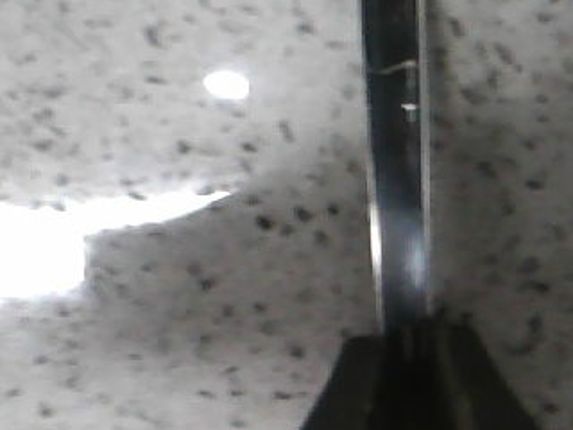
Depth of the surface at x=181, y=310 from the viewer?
126 mm
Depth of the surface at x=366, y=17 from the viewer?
110 mm
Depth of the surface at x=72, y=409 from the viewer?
133 mm
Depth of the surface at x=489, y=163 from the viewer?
114 mm
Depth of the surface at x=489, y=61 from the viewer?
110 mm
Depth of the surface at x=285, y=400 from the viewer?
128 mm
